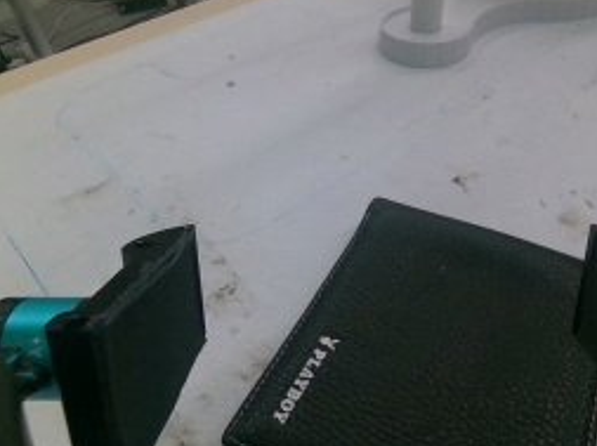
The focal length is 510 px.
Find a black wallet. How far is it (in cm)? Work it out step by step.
Pixel: (418, 414)
Opposite edges: (288, 338), (594, 425)
Span in pixels = √((594 - 288)² + (425 - 338)²) = 318 px
Real span ≈ 9.7 cm
Distance = focal length · real span / span in pixels = 510 · 9.7 / 318 = 15.6 cm
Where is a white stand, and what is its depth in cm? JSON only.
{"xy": [430, 31], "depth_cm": 31.7}
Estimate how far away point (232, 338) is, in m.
0.19
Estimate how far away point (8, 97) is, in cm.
31.2
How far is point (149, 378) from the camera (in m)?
0.08
